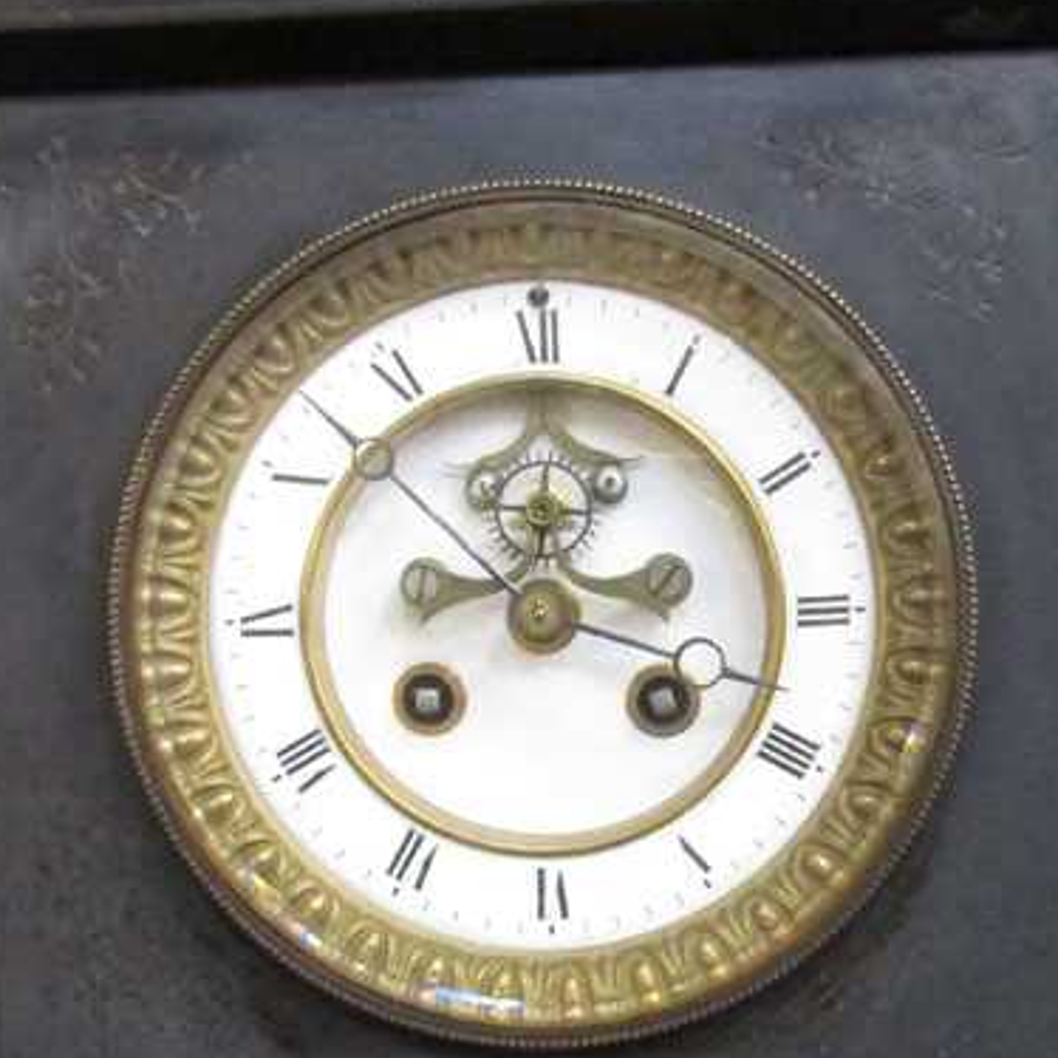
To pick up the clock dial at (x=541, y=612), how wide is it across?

Looks like 151 mm.

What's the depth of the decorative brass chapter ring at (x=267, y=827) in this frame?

It's roughly 585 mm from the lens.

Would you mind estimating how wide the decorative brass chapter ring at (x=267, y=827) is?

Best guess: 152 mm.

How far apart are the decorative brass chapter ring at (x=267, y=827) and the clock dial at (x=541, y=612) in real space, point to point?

Somewhere around 62 mm.

